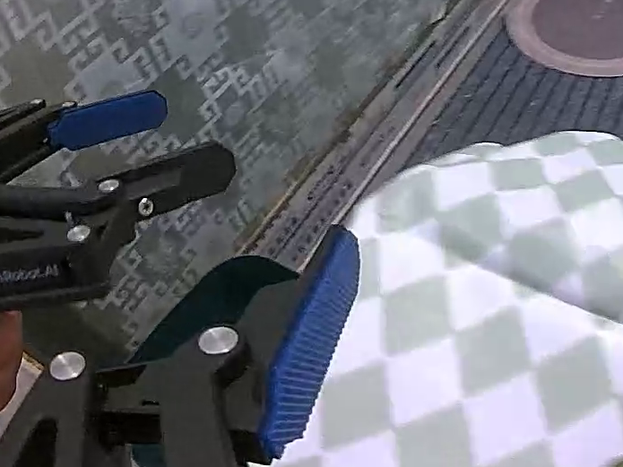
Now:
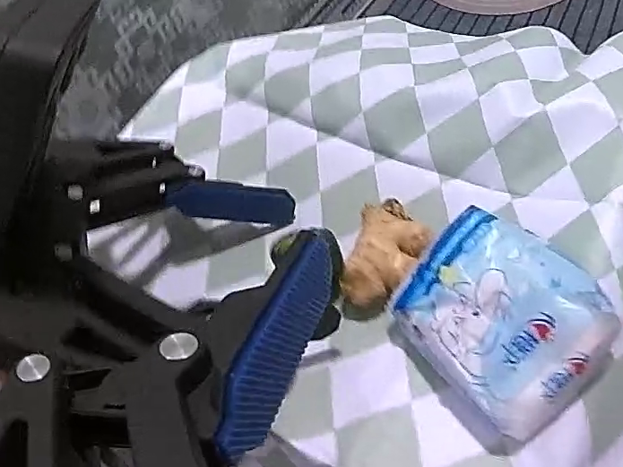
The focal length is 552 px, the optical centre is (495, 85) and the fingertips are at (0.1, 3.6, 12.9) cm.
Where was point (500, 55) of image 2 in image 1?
out of view
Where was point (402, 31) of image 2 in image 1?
out of view
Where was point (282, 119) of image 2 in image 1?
[539, 296]
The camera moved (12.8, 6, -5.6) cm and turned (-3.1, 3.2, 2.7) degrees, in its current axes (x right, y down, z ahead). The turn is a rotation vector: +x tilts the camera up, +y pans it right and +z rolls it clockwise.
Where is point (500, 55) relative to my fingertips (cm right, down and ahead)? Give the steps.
In image 1: out of view, so can't triangulate
Estimated depth ~ 30.7 cm
Right of the camera = (x - centre x) * depth / focal length = (500 - 495) * 30.7 / 552 = 0.3 cm
Down from the camera = (y - centre y) * depth / focal length = (55 - 85) * 30.7 / 552 = -1.7 cm
From the fingertips = (right, down, depth) - fingertips = (0.3, -1.7, 30.7) - (0.1, 3.6, 12.9) = (0.2, -5.3, 17.8) cm
Between the fingers? no
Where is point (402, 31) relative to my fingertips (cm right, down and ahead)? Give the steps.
In image 1: out of view, so can't triangulate
Estimated depth ~ 37.0 cm
Right of the camera ~ -6.4 cm
Down from the camera ~ -3.6 cm
From the fingertips = (right, down, depth) - fingertips = (-6.4, -3.6, 37.0) - (0.1, 3.6, 12.9) = (-6.5, -7.2, 24.1) cm
Between the fingers? no
